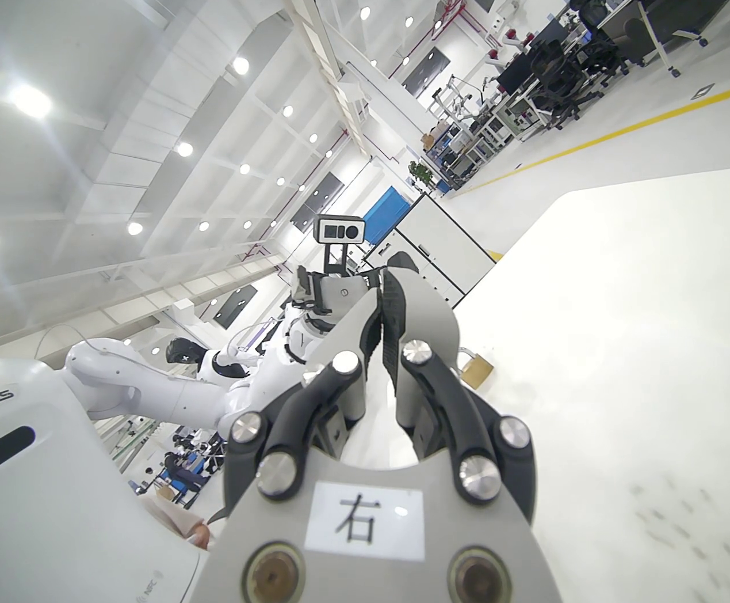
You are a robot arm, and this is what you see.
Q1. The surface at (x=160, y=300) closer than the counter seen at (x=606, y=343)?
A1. no

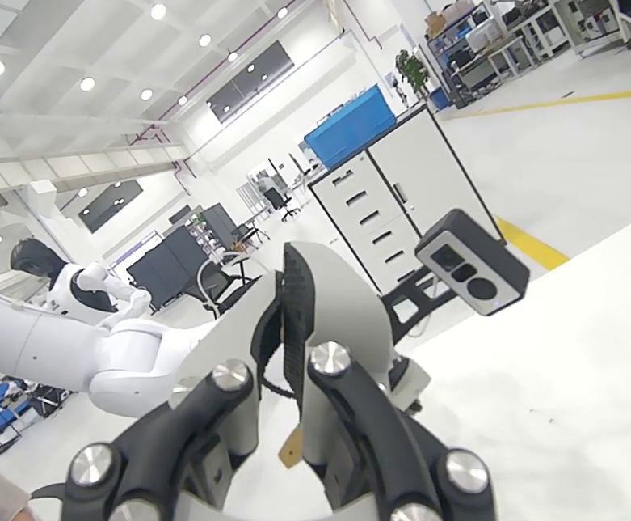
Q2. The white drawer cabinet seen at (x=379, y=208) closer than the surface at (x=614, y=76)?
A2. yes

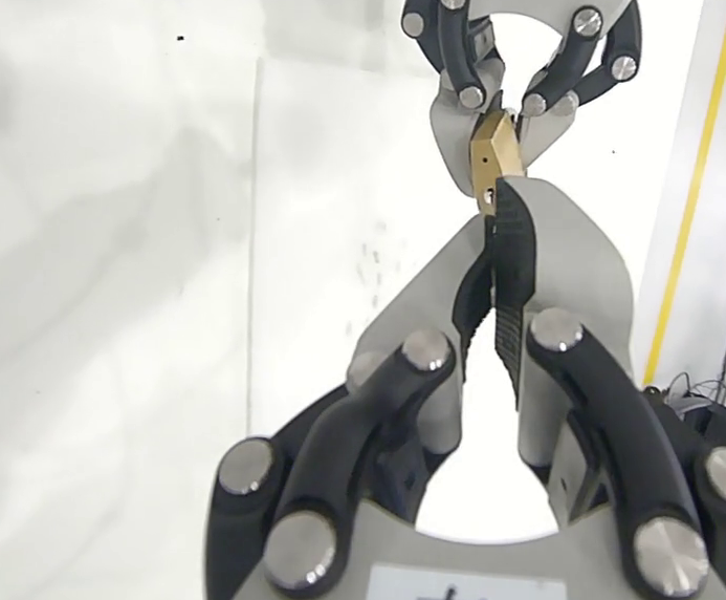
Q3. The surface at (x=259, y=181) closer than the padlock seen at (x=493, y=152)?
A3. no

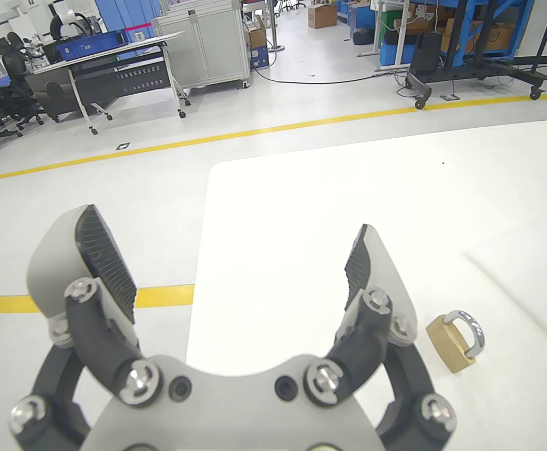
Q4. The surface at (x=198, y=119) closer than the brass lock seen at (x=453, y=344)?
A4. no

